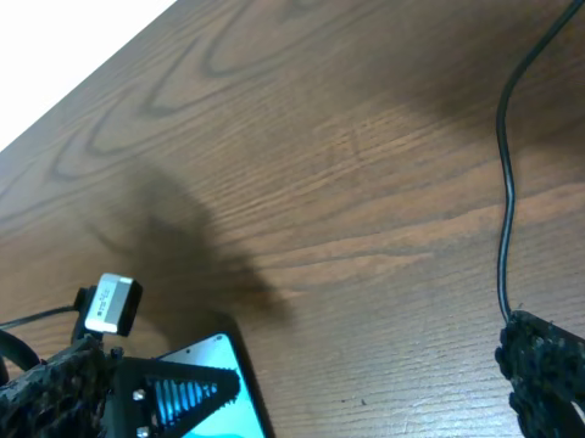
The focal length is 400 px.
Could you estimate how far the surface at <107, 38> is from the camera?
46.7 centimetres

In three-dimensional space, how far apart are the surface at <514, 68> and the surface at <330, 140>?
13.5 centimetres

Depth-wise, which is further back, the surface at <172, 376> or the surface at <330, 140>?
the surface at <330, 140>

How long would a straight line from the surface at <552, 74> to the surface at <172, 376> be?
30.5 centimetres

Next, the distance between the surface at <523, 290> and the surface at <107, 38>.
49.9 centimetres

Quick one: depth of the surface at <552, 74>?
24.4 centimetres

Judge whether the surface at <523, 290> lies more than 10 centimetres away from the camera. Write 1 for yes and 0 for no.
1

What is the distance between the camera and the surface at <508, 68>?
25.8 centimetres

